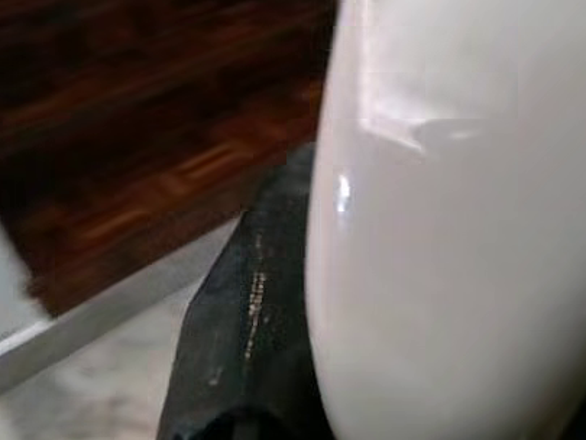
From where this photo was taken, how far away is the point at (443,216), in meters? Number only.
0.066

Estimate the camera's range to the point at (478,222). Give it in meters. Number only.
0.064

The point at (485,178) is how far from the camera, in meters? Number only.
0.062

